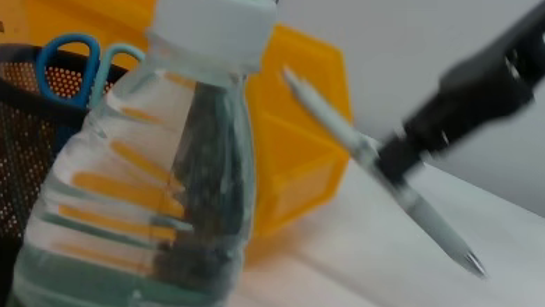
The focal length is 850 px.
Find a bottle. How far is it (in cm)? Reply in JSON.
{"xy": [130, 261], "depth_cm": 21.5}
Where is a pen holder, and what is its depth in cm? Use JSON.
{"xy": [11, 127], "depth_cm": 32.9}
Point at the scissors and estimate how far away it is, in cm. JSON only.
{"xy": [89, 87], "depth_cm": 38.0}
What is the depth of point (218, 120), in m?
0.224
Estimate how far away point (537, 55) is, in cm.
41.3
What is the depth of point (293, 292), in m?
0.479
